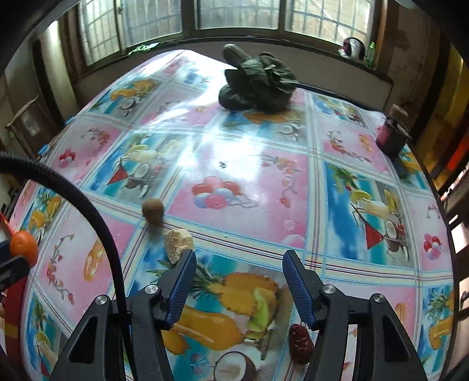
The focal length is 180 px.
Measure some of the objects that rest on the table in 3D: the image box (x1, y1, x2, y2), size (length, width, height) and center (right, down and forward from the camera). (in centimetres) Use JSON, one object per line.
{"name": "brown round nut", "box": [142, 198, 164, 225], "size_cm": [2.0, 1.5, 2.1], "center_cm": [-7.0, 1.9, 14.9]}

